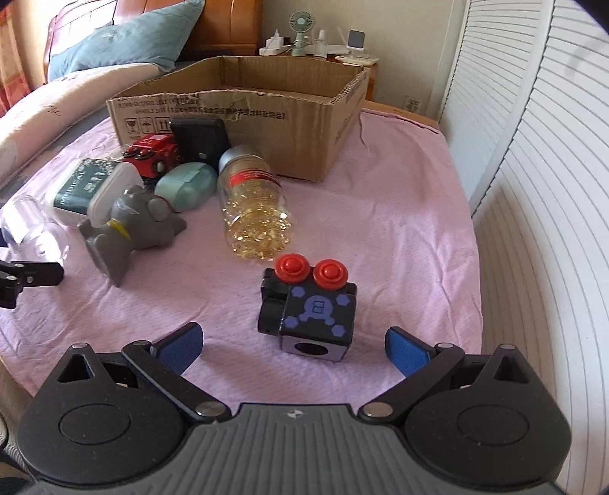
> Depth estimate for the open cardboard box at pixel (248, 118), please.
21.2 centimeters
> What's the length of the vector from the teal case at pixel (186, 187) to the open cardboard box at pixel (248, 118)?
7.6 centimeters
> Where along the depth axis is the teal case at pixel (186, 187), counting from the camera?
21.1 centimeters
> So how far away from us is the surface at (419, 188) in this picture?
25.7 centimeters
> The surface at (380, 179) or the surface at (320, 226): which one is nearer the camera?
The surface at (320, 226)
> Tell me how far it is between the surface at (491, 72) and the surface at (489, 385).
90.8 centimeters
